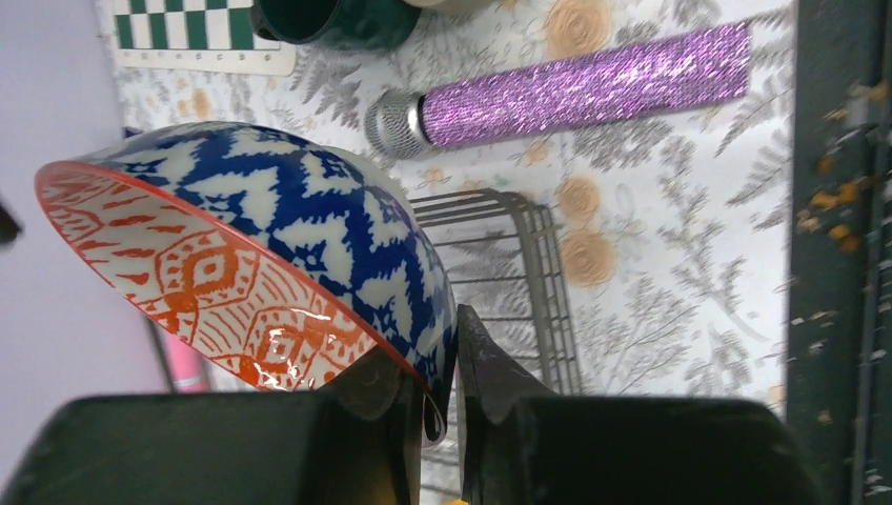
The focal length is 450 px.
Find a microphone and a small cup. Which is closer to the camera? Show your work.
Microphone: pixel (683, 73), depth ≈ 22.6 cm
Small cup: pixel (348, 25), depth ≈ 28.3 cm
Comparison: 22.6 < 28.3
Closer: microphone
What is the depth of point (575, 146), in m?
0.296
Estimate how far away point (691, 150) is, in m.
0.262
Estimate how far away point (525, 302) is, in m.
0.343
